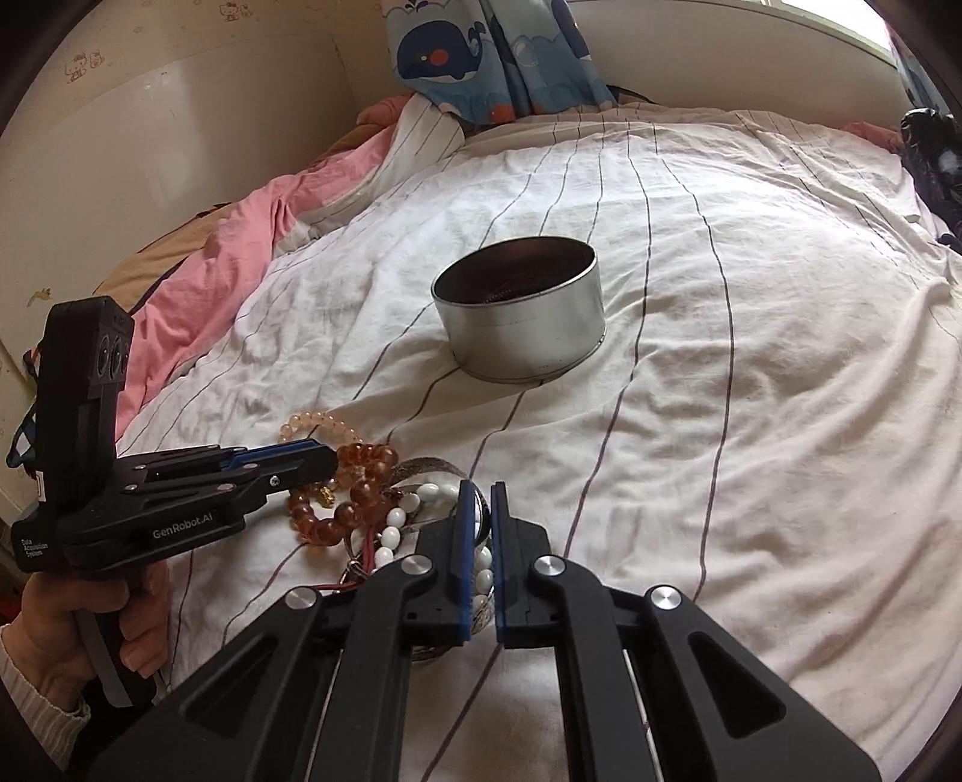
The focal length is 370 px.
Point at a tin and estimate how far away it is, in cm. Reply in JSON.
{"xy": [523, 319], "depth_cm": 17.7}
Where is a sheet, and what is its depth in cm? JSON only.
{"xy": [752, 391], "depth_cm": 14.7}
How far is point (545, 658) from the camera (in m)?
0.10
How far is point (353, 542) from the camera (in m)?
0.14
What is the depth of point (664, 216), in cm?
29.1
